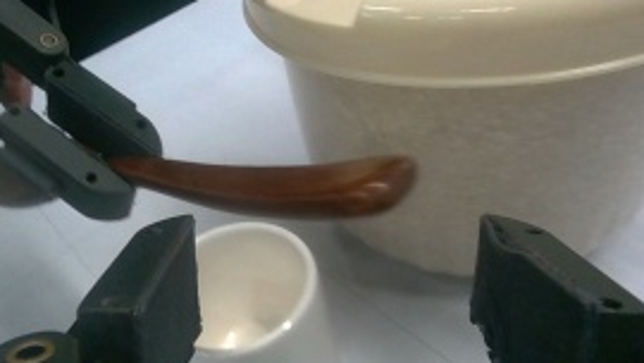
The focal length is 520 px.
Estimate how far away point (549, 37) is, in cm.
13.9
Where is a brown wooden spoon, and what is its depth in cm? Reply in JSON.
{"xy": [344, 189], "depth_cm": 10.1}
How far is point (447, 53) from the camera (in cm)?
14.6
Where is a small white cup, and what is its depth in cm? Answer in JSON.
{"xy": [263, 359], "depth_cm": 18.0}
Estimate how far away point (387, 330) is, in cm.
24.8
